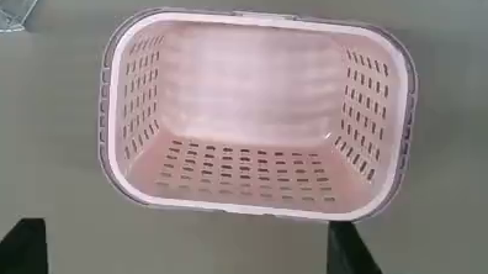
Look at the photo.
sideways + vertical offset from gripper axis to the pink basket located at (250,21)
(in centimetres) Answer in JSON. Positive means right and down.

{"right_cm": 3.6, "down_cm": -6.0}

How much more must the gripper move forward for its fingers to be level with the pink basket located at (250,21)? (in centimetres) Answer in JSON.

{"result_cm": 30.7}

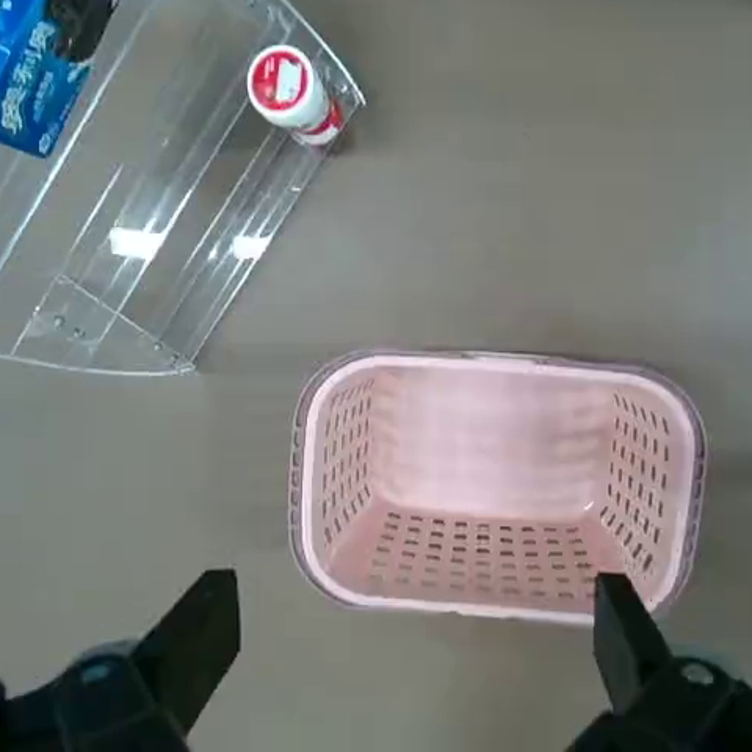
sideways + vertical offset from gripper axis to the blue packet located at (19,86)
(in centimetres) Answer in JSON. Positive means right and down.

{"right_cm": -24.6, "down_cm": -19.7}

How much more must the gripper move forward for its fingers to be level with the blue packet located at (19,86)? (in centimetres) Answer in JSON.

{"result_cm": 21.6}

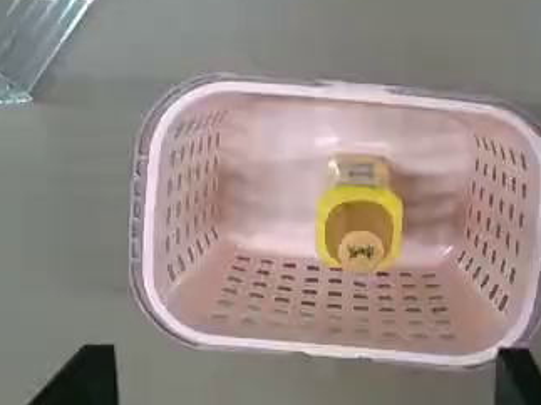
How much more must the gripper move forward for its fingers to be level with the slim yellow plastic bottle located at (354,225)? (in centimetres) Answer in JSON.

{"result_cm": 27.6}

